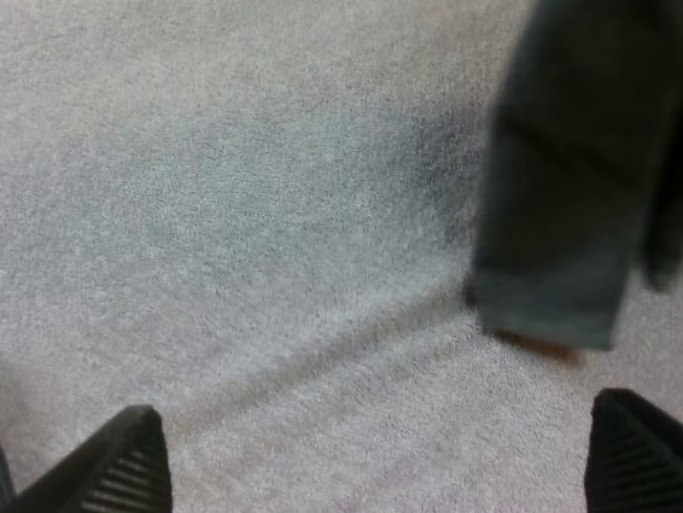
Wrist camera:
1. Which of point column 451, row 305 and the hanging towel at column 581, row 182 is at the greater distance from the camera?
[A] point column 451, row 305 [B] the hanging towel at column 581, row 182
[A]
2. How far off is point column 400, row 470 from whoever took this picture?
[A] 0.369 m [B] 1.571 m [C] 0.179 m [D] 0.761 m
[A]
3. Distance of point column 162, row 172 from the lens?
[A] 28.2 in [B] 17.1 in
[B]
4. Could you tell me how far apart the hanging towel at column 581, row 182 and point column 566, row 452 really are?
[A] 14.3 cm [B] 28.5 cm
[A]
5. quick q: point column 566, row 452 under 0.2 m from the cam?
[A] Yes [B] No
[B]
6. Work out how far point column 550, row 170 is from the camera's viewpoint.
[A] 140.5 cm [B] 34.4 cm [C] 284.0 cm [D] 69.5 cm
[B]
